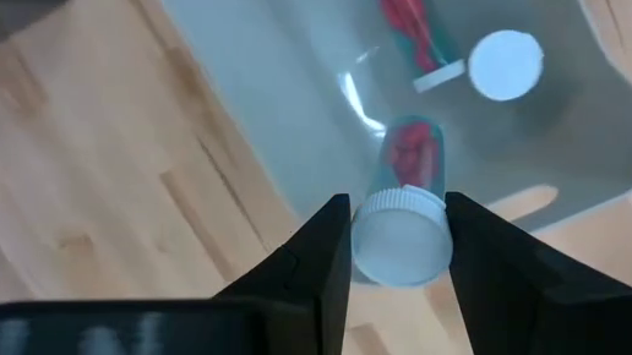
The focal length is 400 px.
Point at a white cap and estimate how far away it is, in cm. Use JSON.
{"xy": [401, 235], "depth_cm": 9.2}
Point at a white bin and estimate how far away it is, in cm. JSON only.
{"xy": [270, 4], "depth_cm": 22.6}
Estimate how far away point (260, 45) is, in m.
0.202
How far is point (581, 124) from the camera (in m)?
0.177
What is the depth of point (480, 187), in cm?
19.9
